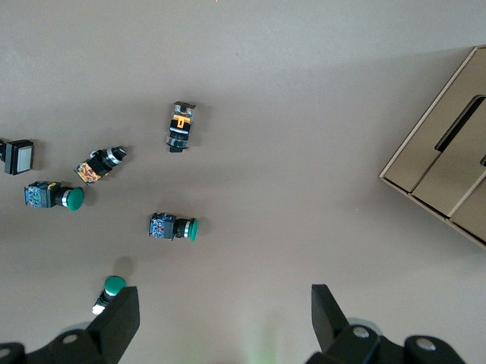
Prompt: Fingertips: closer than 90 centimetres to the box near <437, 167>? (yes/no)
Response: yes

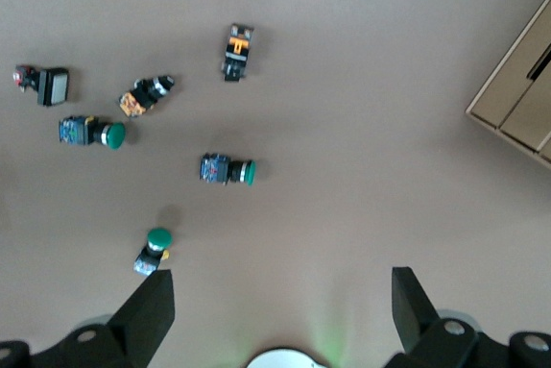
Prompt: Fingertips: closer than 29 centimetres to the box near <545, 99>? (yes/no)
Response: no

